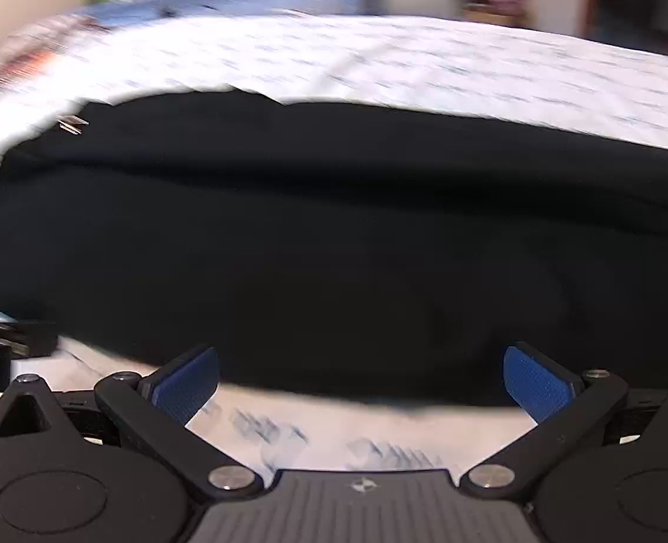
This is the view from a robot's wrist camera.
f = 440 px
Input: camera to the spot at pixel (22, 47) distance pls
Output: Approx. 1.025 m.
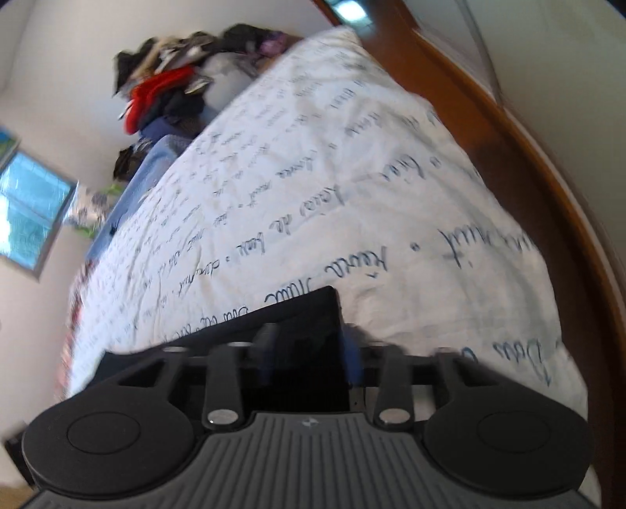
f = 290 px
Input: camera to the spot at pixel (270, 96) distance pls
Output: Approx. 0.397 m.
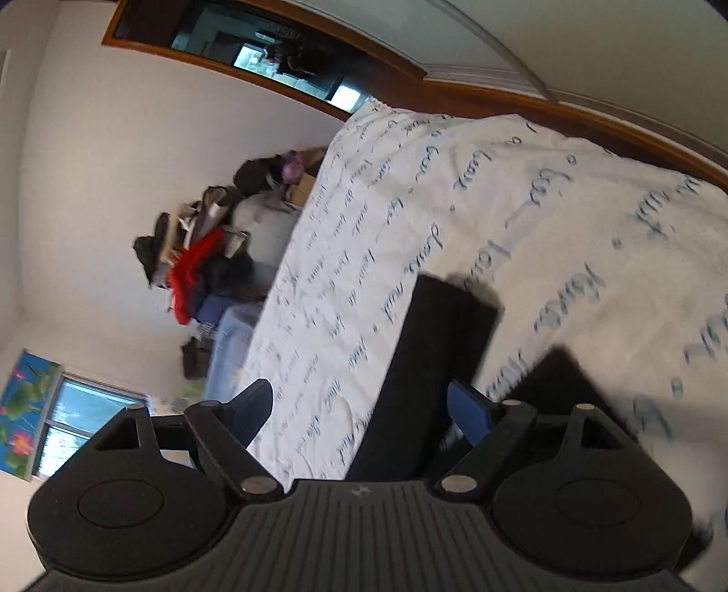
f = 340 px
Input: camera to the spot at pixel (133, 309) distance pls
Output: Approx. 2.598 m.
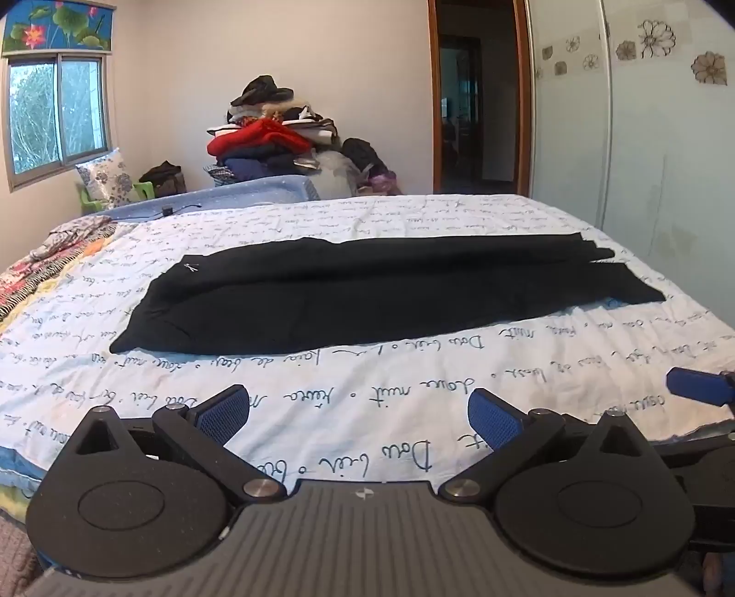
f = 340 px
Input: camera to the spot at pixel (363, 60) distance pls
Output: Approx. 2.231 m.
